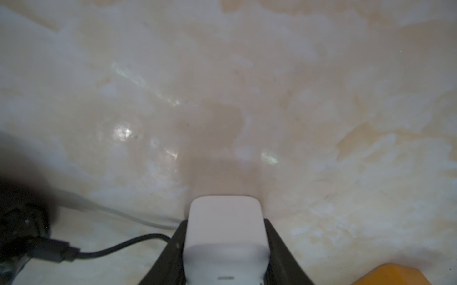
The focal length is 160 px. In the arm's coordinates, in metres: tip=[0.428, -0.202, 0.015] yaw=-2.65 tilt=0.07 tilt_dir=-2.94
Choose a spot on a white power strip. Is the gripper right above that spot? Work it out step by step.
White power strip: at (223, 244)
Spot straight below the gripper: (226, 229)
Gap right in the image ≈ -0.003 m
Gap up in the image ≈ 0.021 m (measured in the arm's xy plane; from this camera angle, the point appears below the landing spot)
Image right, in the arm's axes = (cos(yaw), sin(yaw)) = (cos(-2.65), sin(-2.65)) = (-0.882, -0.472)
Image up, in the arm's axes = (-sin(yaw), cos(yaw)) = (0.472, -0.882)
Move = gap right × image right + gap up × image up = -0.003 × (-0.882, -0.472) + 0.021 × (0.472, -0.882) = (0.013, -0.017) m
Goal = tip + move = (0.428, -0.202) + (0.013, -0.017) = (0.441, -0.219) m
Length of the move = √(0.013² + (-0.017)²) = 0.021 m
Lined up (within 0.02 m)? 0.021 ≥ 0.02, so no
